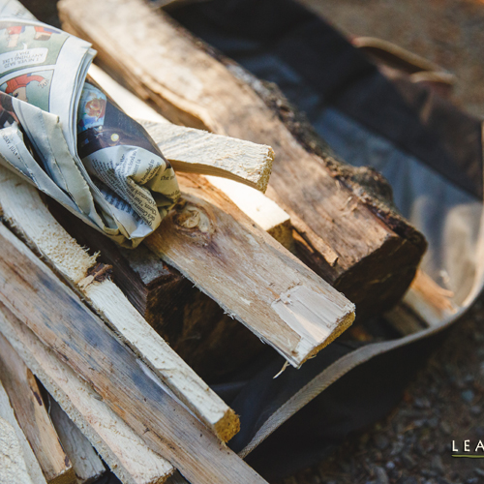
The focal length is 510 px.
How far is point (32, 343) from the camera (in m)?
0.386
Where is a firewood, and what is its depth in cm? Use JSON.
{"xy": [227, 186], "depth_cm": 41.8}
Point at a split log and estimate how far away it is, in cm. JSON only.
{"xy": [165, 134], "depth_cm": 40.1}
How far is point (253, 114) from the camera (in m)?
0.492
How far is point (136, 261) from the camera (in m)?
0.375
